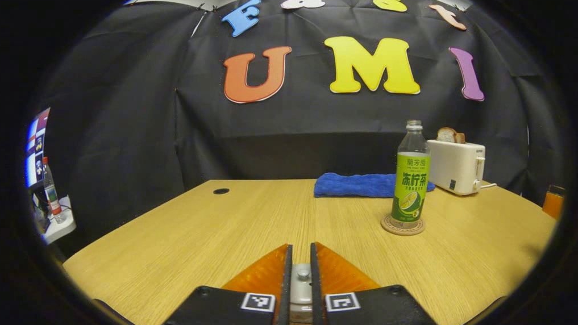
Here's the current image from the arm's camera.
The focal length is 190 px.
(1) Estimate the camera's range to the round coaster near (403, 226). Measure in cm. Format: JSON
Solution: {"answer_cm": 25.0}
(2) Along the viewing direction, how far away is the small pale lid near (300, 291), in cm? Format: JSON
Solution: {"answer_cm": 7.7}
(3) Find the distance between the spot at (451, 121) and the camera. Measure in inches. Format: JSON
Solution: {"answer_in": 18.2}
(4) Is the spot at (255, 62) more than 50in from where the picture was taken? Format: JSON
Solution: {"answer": false}
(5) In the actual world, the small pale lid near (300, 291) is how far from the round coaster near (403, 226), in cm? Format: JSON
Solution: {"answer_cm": 26.2}
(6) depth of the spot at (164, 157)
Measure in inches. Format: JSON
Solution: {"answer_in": 27.0}
